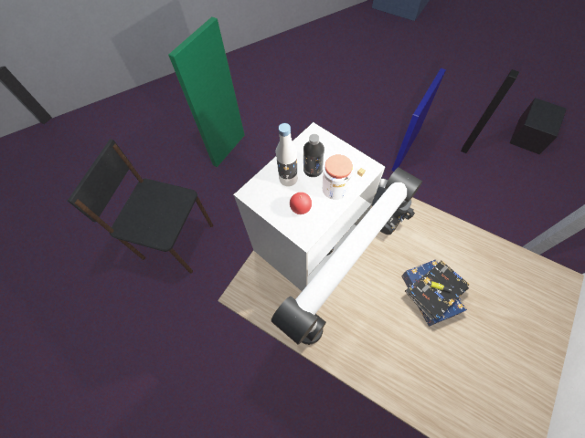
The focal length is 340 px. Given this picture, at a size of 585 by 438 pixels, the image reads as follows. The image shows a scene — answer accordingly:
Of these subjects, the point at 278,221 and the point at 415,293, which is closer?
the point at 278,221

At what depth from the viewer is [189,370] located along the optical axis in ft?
6.87

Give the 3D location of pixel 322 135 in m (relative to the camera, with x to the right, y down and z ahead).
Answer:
(0.102, -0.286, 1.148)

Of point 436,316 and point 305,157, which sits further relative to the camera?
point 436,316

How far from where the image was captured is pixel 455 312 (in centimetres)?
124.4

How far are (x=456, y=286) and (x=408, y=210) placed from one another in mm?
341

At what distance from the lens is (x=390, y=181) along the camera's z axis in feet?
3.65

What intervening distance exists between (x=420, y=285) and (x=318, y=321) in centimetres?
42.2

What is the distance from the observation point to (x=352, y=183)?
105.2 cm

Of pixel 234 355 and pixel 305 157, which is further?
pixel 234 355

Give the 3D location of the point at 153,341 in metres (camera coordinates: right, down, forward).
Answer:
(-0.906, 0.799, 2.180)

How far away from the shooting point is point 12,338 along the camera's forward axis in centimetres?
221.9

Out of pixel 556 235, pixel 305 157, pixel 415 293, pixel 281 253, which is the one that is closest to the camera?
pixel 305 157

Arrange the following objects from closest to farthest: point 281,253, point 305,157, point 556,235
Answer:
point 305,157 → point 281,253 → point 556,235

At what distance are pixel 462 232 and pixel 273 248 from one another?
33.80 inches

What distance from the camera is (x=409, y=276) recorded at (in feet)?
4.31

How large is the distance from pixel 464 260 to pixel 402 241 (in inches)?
10.29

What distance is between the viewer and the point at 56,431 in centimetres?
196.5

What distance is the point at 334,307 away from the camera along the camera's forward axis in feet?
4.39

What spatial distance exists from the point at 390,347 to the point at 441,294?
0.27 metres

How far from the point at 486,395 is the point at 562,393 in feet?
0.80

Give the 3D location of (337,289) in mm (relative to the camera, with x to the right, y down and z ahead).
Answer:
(185, 289, 1370)

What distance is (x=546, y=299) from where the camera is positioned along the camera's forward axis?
1322 mm
